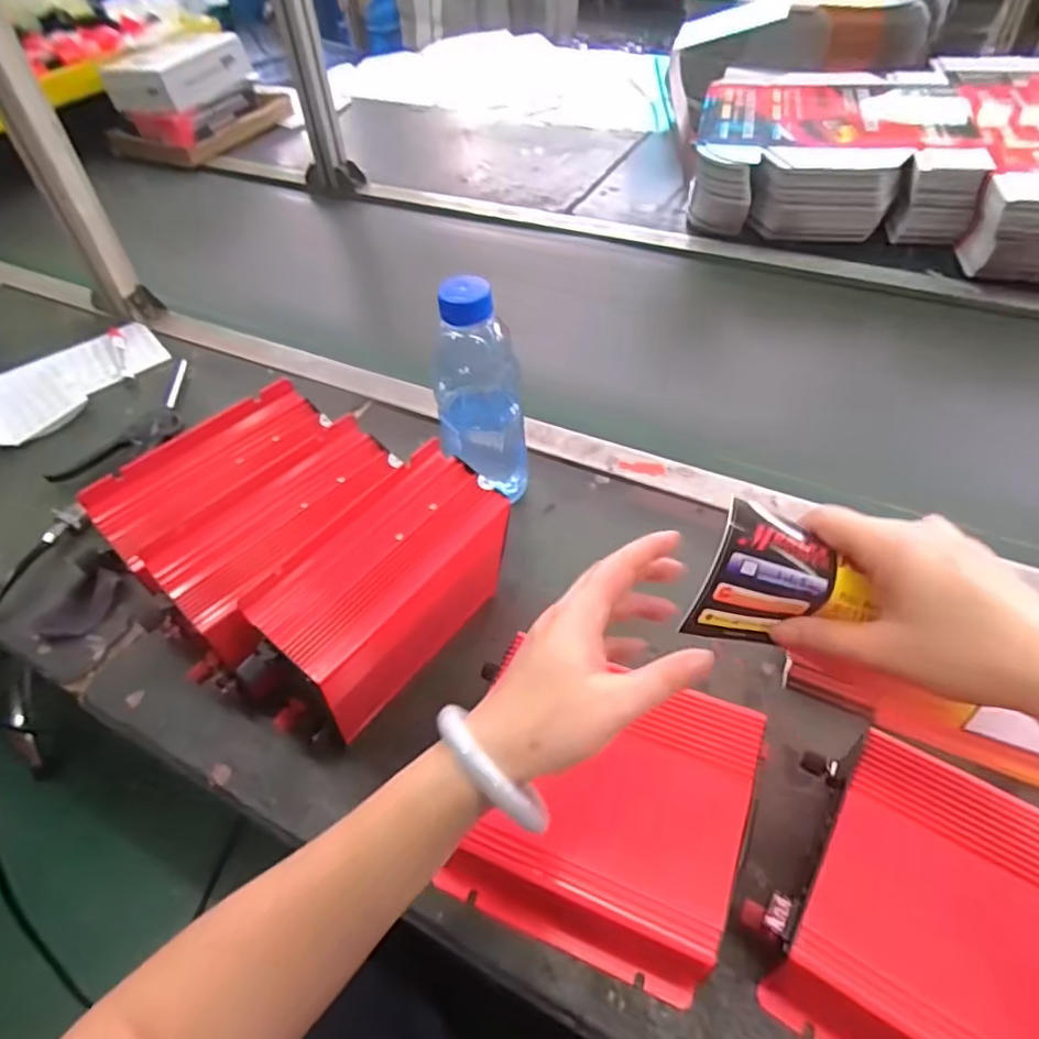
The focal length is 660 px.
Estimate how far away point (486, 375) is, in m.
0.53
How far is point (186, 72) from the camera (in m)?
1.21
